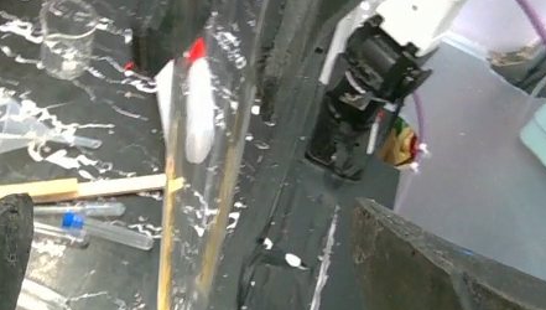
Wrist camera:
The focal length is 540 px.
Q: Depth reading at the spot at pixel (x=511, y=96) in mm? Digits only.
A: 856
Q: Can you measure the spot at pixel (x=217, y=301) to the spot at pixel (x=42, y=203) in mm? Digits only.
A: 183
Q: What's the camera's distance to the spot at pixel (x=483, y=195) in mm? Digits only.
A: 704
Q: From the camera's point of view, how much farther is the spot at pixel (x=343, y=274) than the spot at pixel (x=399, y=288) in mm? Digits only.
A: 437
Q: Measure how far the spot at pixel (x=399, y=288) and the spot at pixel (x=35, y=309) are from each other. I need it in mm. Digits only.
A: 383
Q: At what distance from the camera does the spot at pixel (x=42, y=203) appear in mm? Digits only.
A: 467
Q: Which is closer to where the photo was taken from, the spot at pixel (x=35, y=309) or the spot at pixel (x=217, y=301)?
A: spot at pixel (x=35, y=309)
